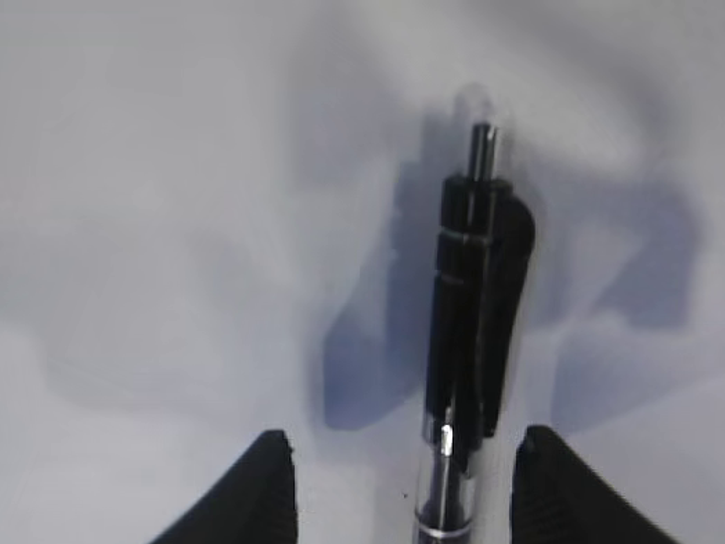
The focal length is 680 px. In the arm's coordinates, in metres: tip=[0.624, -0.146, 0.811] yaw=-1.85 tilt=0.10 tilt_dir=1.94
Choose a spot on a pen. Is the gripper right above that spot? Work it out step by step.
Pen: at (462, 417)
Where the gripper would land: (404, 404)
Gap right in the image ≈ 0.011 m
Gap up in the image ≈ 0.004 m
Image right, in the arm's axes = (cos(yaw), sin(yaw)) = (cos(-1.85), sin(-1.85)) = (-0.276, -0.961)
Image up, in the arm's axes = (-sin(yaw), cos(yaw)) = (0.961, -0.276)
Move = gap right × image right + gap up × image up = 0.011 × (-0.276, -0.961) + 0.004 × (0.961, -0.276) = (0.001, -0.012) m
New position = tip + move = (0.624, -0.146) + (0.001, -0.012) = (0.625, -0.158) m
Distance to move = √(0.001² + (-0.012)²) = 0.012 m
Lined up (within 0.02 m)? 0.012 < 0.02, so yes
